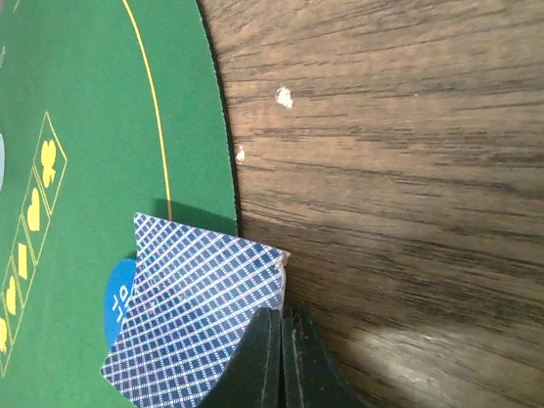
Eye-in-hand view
[INFO] range the surface at (189, 345) to the surface at (392, 371): 2.5in
[INFO] deeper object, the surface at (189, 345) vs the surface at (16, 276): the surface at (16, 276)
[INFO] distance from the surface at (452, 215) to the surface at (81, 2): 8.8in
[INFO] larger camera distance the surface at (392, 371) or the surface at (81, 2): the surface at (81, 2)
[INFO] depth reading for the surface at (452, 215): 2.8in
[INFO] the surface at (392, 347) z distance from camera: 3.2in
[INFO] the surface at (464, 311) depth (from camera): 2.8in
[INFO] distance the surface at (464, 311) to the surface at (392, 347): 0.7in
